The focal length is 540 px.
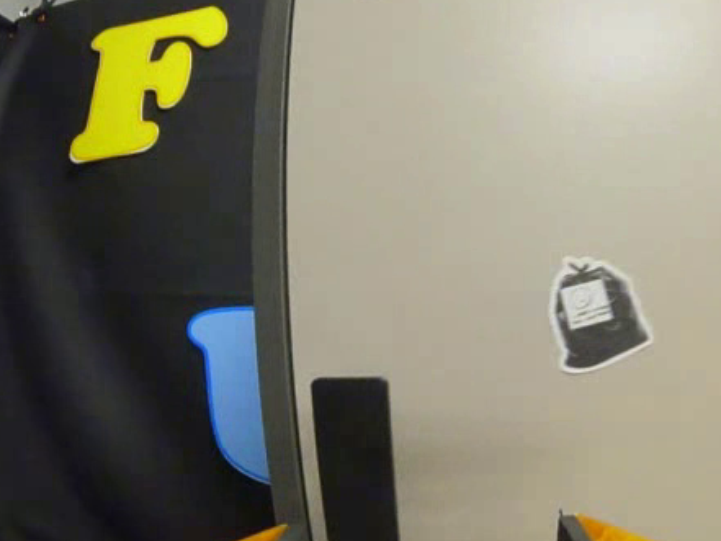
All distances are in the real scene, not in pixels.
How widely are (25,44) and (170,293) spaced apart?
64.8 centimetres

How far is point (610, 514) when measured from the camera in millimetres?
178

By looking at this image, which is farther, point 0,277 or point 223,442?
point 0,277

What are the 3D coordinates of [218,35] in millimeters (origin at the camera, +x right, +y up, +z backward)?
(-210, 377, -658)

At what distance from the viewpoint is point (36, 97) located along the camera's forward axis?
28.12 inches

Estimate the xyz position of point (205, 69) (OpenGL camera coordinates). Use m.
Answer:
(-0.219, 0.312, -0.653)

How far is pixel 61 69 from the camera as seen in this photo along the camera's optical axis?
708mm

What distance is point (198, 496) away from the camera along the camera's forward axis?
0.606 meters

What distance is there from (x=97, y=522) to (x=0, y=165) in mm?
659

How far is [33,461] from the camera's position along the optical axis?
0.665 meters

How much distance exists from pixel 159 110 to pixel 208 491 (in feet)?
1.887

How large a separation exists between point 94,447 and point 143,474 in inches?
3.57

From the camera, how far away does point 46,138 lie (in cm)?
70.1

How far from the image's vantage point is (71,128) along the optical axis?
2.280 feet

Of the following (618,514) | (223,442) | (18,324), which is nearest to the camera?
(618,514)

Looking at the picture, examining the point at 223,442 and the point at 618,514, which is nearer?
the point at 618,514

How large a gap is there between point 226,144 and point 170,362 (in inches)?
12.24

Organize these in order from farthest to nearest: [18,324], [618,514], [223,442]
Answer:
[18,324] → [223,442] → [618,514]

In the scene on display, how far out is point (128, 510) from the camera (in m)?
0.631

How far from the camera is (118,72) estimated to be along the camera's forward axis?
67.8 cm

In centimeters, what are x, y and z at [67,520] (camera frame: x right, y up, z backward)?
(-48.4, -43.9, -65.5)

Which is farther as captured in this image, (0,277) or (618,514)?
(0,277)

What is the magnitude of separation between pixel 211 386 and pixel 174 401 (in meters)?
0.074
